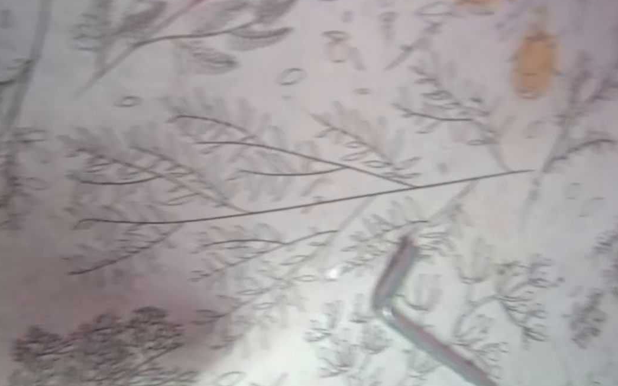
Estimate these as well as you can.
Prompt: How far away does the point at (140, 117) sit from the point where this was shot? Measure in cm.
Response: 10.3 centimetres

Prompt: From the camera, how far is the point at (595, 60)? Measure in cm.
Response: 16.4 centimetres

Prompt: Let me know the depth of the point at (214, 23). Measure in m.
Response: 0.109 metres

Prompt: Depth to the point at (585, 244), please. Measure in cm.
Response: 17.3 centimetres

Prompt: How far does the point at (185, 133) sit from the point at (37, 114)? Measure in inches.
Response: 1.5 inches

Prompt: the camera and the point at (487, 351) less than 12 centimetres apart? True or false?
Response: False

